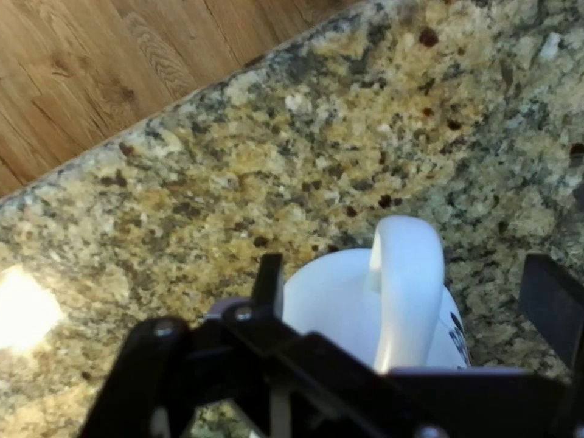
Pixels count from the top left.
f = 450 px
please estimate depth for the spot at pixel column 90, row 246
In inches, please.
Depth: 9.4 in.
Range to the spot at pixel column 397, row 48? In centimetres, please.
17.8 cm from the camera.
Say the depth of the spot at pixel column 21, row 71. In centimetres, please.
Maybe 107.2 cm.
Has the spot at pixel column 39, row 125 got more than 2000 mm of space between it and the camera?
no
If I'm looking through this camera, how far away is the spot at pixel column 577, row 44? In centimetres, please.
The spot at pixel column 577, row 44 sits about 16.9 cm away.
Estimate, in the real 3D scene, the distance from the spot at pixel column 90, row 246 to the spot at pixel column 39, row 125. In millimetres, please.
Around 1054 mm.
